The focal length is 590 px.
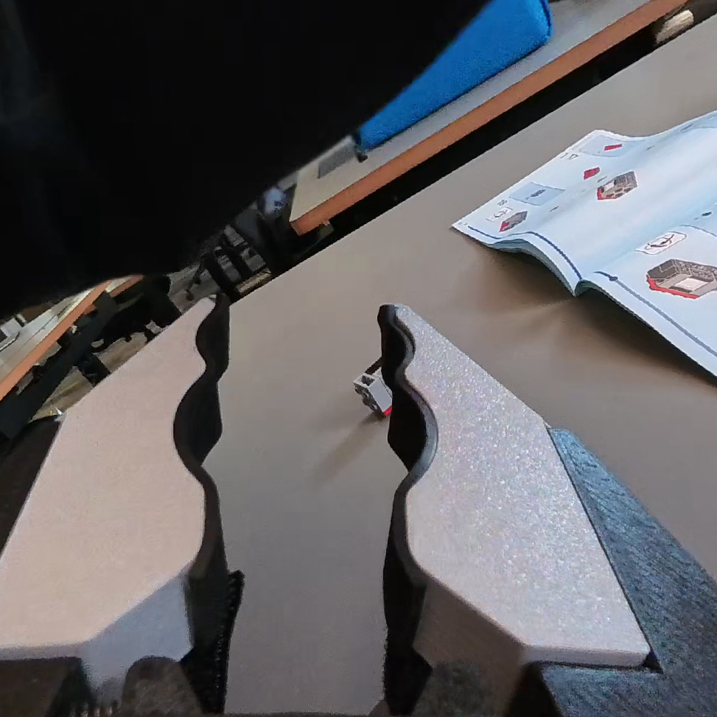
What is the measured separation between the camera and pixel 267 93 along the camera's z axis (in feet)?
0.49

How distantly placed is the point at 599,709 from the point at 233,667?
0.19m

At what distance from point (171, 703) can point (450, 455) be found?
50 mm

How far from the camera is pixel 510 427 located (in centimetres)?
9.7

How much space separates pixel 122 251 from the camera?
193mm

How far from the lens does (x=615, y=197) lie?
1.026 ft

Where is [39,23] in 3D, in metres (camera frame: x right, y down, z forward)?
(-0.084, -0.088, 0.148)

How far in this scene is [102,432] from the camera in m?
0.09

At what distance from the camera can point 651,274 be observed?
258 mm

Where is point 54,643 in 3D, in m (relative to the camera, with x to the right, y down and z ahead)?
(-0.032, 0.030, 0.060)

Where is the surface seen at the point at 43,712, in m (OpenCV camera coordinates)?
(-0.031, 0.034, 0.055)

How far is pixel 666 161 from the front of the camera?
31.5 centimetres

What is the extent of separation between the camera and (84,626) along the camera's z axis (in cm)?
6.2

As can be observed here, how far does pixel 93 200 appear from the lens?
0.579 feet
